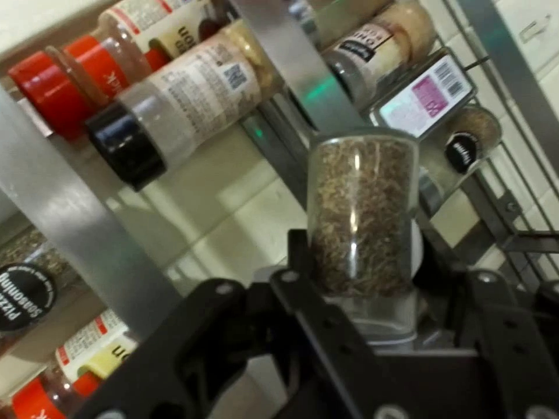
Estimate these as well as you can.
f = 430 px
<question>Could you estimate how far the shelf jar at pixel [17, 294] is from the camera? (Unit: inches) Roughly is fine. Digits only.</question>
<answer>8</answer>
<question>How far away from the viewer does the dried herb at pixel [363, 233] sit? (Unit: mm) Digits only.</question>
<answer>149</answer>
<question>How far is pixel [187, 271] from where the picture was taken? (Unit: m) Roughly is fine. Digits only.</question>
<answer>0.28</answer>
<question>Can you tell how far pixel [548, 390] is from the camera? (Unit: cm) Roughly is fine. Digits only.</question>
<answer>7</answer>
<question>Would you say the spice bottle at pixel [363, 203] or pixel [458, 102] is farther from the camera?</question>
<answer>pixel [458, 102]</answer>
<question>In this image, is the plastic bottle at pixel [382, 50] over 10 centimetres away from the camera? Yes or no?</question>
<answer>Yes.</answer>
